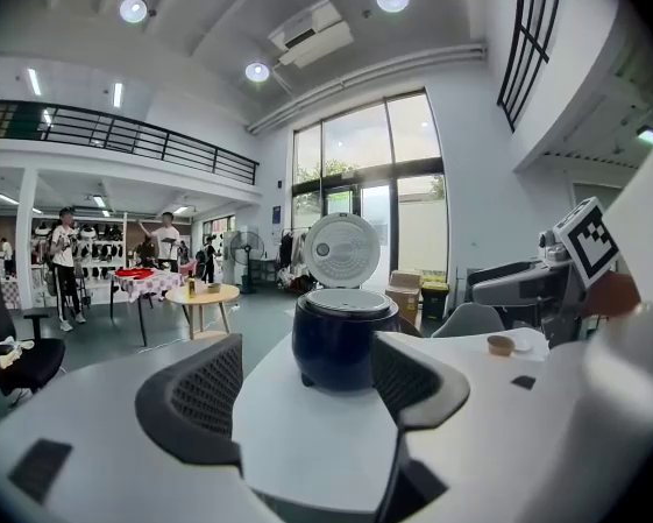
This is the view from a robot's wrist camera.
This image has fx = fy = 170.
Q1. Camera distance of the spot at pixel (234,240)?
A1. 473.8 cm.

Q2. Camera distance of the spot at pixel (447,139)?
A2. 260.5 cm.

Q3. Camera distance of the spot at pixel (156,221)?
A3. 498.6 cm.

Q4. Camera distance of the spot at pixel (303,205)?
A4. 467.6 cm.

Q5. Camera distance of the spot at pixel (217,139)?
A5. 371.7 cm.

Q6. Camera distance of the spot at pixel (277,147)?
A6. 462.5 cm.

